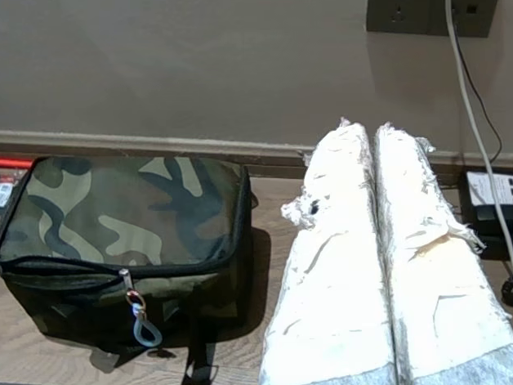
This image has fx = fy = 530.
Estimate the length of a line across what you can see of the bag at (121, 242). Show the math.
Real size ≈ 28.3 cm
Opposite edges: (121, 157), (121, 354)
Apparent size = 354 - 157 = 197 px
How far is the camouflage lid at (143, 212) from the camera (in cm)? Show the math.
Real size ≈ 31.1 cm
Opposite edges: (6, 212), (239, 212)
Apparent size = 239 - 6 = 233 px
Distance from the camera = focal length * real size / apparent size = 530 * 31.1 / 233 = 70.7 cm
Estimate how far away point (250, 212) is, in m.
0.768
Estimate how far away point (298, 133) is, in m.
0.928
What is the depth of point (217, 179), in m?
0.753
